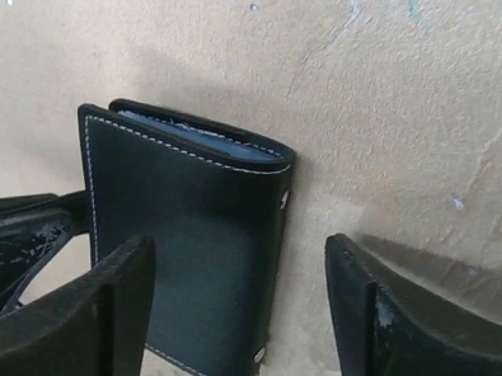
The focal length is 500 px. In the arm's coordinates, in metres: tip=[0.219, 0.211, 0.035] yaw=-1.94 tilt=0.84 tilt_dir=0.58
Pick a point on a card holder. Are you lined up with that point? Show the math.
Card holder: pixel (193, 183)
Spot straight below the gripper: (271, 226)
Offset right in the image ≈ -0.024 m
Offset up in the image ≈ 0.011 m
Image right, in the arm's axes = (cos(yaw), sin(yaw)) = (cos(-1.94), sin(-1.94)) = (-0.361, -0.933)
Image up, in the arm's axes = (-sin(yaw), cos(yaw)) = (0.933, -0.361)
Move = offset right × image right + offset up × image up = -0.024 × (-0.361, -0.933) + 0.011 × (0.933, -0.361) = (0.019, 0.018) m
New position = tip + move = (0.219, 0.211) + (0.019, 0.018) = (0.238, 0.229) m
Length of the move = √(0.019² + 0.018²) = 0.026 m
Lined up (within 0.02 m)? 0.026 ≥ 0.02, so no
